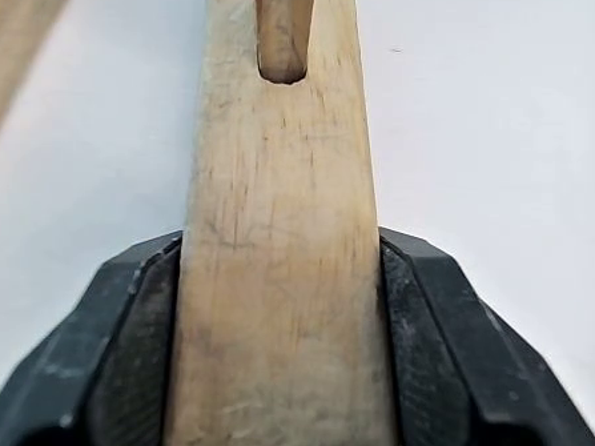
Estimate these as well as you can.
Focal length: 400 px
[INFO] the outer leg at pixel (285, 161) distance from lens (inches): 3
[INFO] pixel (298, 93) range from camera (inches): 4
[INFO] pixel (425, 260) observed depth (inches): 3
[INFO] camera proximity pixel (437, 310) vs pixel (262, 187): pixel (437, 310)
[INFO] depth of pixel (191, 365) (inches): 3
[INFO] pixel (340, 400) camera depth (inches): 3
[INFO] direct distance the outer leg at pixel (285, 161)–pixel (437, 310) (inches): 2
